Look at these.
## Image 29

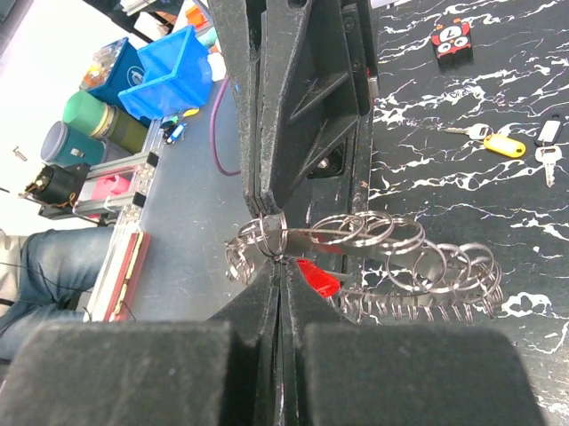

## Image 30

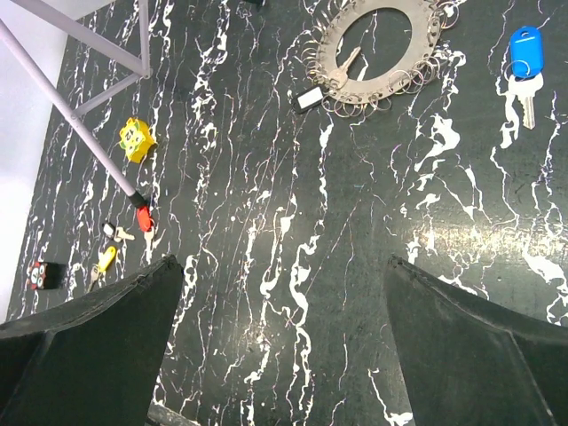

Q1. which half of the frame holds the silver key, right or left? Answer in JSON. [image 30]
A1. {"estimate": "right"}

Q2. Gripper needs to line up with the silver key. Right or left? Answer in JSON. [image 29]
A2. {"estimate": "right"}

